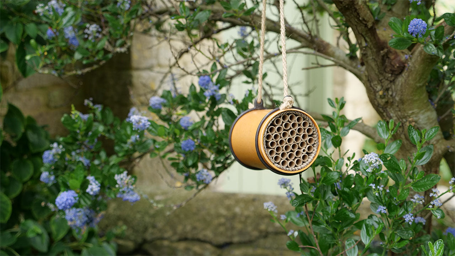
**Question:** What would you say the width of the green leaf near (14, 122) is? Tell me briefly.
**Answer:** About 4.5 cm, judging by the image.

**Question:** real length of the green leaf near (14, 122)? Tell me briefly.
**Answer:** Probably 7.8 cm.

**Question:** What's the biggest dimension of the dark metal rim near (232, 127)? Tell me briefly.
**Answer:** Around 10.2 cm, longest side.

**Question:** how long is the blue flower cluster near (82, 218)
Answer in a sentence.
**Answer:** It measures roughly 6.9 cm.

